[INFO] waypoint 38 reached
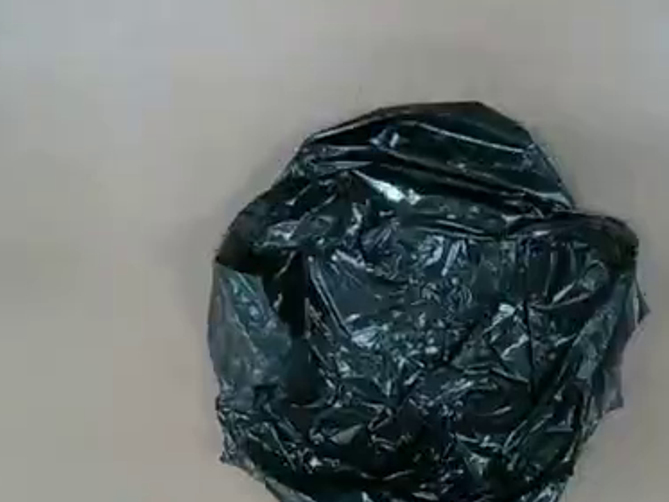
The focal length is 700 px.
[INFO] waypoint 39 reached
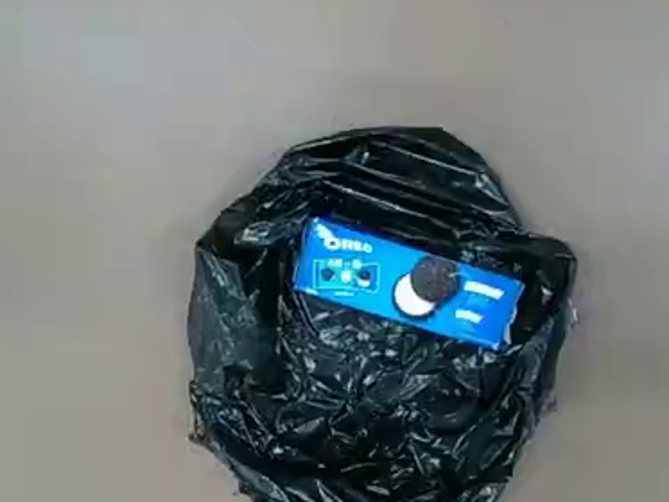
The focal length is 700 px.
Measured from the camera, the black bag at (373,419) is 64.3 cm away.
